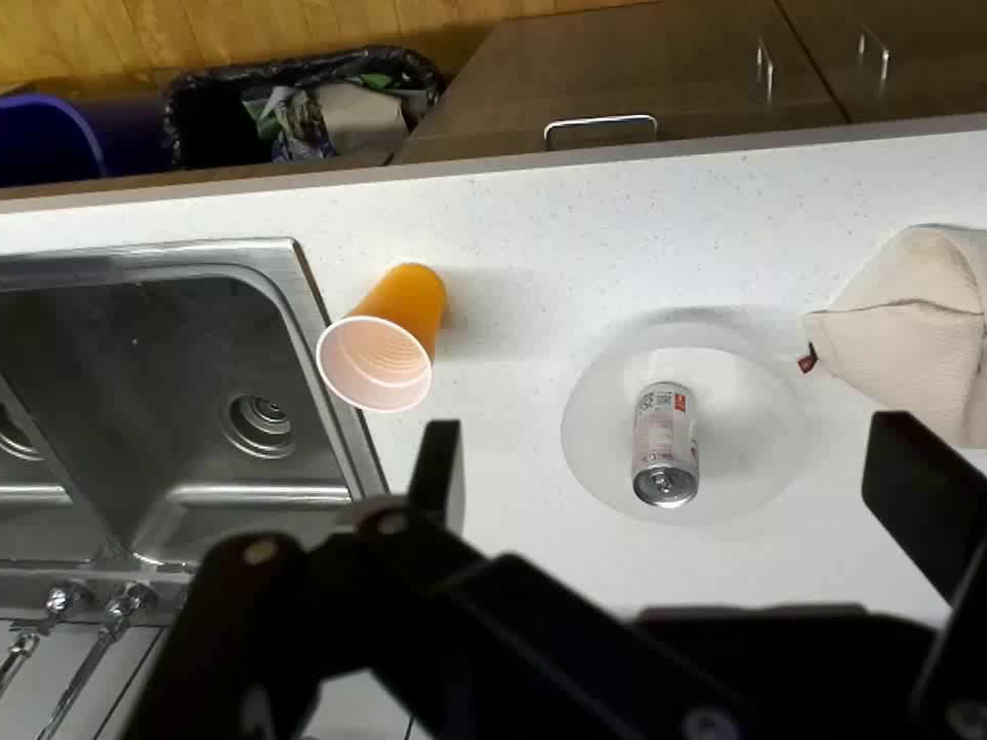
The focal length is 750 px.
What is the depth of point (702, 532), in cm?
80.3
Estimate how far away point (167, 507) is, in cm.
103.2
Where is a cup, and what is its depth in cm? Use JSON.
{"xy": [377, 345], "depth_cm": 62.2}
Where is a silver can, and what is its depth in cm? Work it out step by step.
Location: (665, 453)
Endpoints: (633, 445), (696, 445)
Size in the image = 696 - 633 = 63 px
Real size ~ 5.3 cm
Distance from the camera = focal length * real size / size in the image = 750 * 5.3 / 63 = 63.1 cm
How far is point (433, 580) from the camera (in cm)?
10.0
